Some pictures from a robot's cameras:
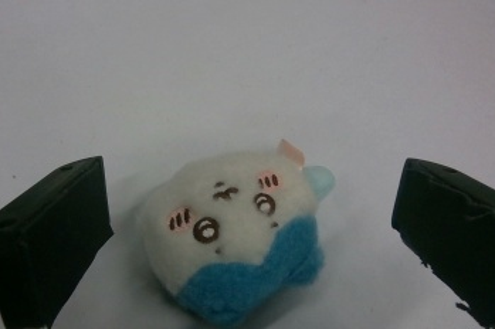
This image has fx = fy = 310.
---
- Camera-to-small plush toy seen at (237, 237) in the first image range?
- The camera sees the small plush toy seen at (237, 237) in the first image at a depth of 97 millimetres.
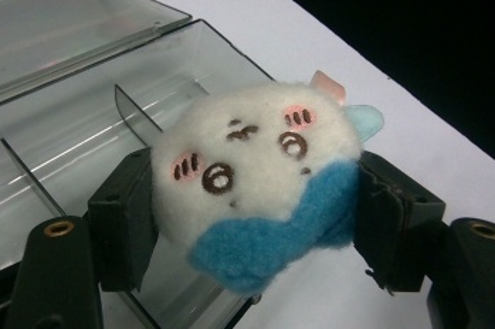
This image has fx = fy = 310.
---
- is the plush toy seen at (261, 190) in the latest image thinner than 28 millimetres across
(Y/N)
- N.
